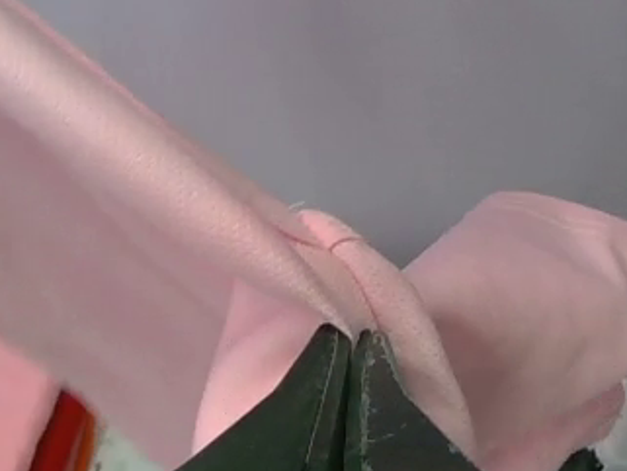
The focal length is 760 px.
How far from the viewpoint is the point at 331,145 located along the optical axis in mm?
731

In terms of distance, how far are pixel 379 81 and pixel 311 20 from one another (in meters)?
0.08

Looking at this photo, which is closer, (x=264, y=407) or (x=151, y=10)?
(x=264, y=407)

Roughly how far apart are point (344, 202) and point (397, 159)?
0.08m

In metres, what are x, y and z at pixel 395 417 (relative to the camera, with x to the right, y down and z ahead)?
(0.011, 0.023, 0.097)

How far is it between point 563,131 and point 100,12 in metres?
0.42

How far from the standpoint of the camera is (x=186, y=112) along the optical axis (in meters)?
0.74

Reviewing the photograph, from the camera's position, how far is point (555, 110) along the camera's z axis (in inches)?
25.49

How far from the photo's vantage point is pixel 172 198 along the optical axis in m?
0.16

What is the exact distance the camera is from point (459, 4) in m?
0.60

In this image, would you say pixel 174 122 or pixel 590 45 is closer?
pixel 590 45

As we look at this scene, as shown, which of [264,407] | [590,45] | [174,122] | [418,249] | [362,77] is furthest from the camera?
[418,249]

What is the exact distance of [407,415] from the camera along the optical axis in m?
0.10

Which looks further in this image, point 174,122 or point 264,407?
point 174,122

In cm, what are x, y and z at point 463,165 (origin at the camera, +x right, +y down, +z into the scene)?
(14.3, -6.7, 71.4)

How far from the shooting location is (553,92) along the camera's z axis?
63.5 cm

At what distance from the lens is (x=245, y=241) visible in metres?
0.15

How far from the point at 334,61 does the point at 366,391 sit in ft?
1.92

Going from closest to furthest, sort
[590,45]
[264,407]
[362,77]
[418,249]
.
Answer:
1. [264,407]
2. [590,45]
3. [362,77]
4. [418,249]

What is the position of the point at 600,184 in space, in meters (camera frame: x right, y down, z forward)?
(0.271, -0.048, 0.693)

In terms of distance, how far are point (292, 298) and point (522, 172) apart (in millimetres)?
593

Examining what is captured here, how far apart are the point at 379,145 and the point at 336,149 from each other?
0.04 metres

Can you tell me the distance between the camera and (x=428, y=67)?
0.65m
